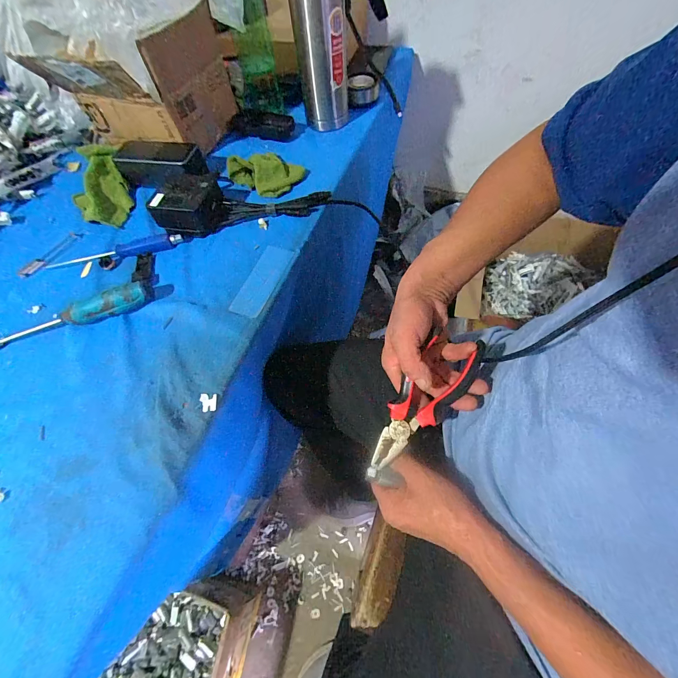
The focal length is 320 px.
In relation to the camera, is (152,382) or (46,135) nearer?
(152,382)

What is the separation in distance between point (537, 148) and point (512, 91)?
0.565 m

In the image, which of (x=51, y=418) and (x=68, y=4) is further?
(x=68, y=4)

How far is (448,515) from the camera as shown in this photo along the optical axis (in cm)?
29.1

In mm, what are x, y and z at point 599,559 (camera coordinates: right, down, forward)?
(179, 151, 221)

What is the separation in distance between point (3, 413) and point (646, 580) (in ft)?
1.908

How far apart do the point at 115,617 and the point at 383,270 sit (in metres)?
0.921

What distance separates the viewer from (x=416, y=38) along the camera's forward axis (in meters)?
0.735

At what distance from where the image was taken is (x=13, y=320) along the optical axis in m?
0.416

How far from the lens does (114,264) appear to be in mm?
449

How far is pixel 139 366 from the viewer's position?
365 mm

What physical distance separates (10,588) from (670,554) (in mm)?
492

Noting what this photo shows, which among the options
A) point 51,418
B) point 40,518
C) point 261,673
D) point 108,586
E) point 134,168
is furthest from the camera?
point 261,673

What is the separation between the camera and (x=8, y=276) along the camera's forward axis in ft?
1.475

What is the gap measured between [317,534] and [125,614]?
60.4 centimetres

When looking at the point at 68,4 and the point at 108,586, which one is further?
the point at 68,4

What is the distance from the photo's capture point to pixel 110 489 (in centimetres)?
30.0

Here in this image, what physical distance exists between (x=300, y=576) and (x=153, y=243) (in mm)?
795

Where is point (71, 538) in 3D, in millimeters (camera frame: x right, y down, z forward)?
(-239, 178, 286)

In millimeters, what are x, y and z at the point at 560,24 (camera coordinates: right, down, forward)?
(424, -602, 614)

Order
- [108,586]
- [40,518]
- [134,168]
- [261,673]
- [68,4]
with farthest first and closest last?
[261,673], [68,4], [134,168], [40,518], [108,586]

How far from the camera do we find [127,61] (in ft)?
1.527

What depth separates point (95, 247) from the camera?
0.461 meters
